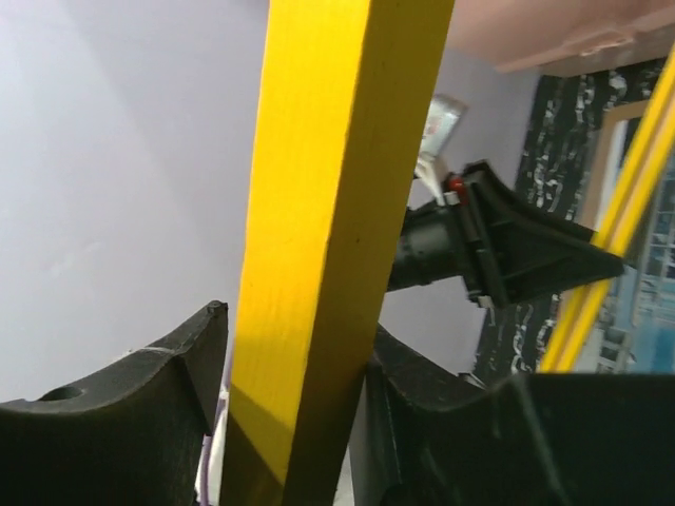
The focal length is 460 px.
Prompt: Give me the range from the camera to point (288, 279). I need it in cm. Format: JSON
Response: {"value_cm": 8.5}

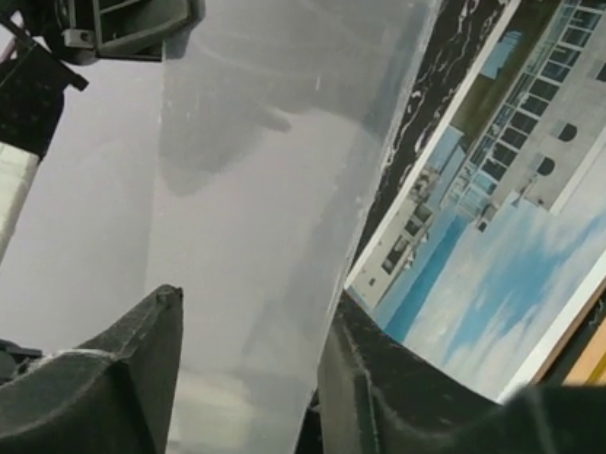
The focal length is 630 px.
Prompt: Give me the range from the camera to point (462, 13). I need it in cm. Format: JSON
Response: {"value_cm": 77.7}

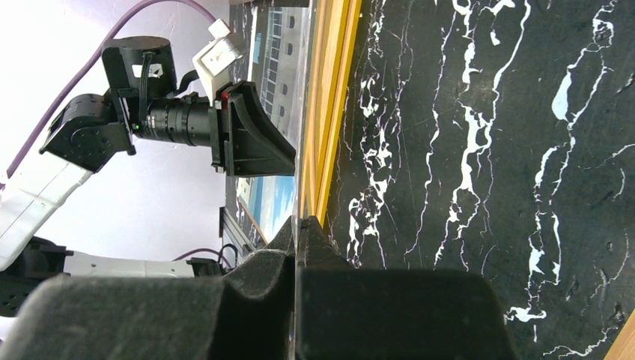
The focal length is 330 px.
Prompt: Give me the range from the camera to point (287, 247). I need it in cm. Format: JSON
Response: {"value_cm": 10.2}

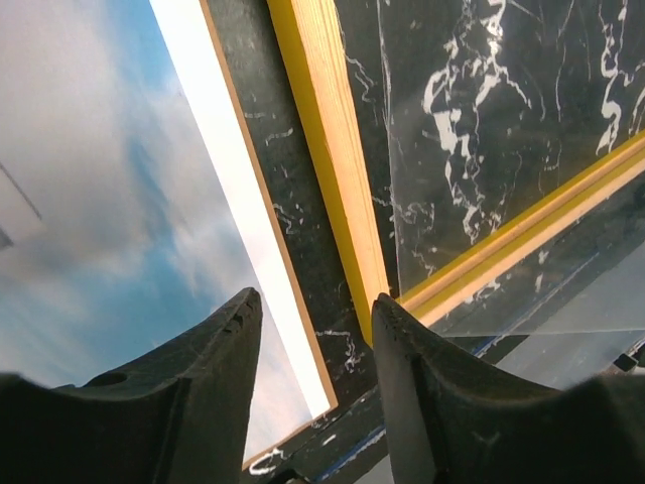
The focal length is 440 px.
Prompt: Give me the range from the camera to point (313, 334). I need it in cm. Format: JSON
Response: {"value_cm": 25.8}

